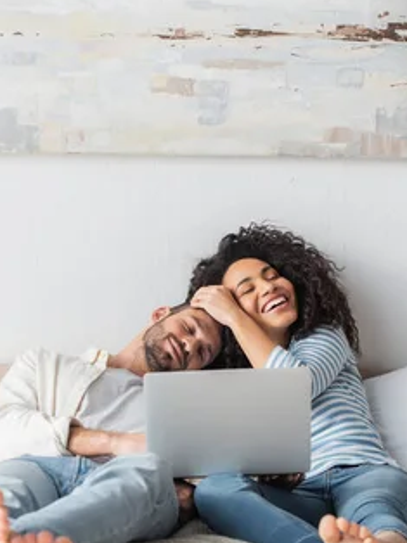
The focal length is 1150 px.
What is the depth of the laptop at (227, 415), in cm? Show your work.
Edges: (145, 428), (310, 422)
Physical size ≈ 25.6 cm
Size in pixels = √((310 - 145)² + (428 - 422)²) = 165 px
Depth = focal length · physical size / size in pixels = 1150 · 25.6 / 165 = 178.4 cm
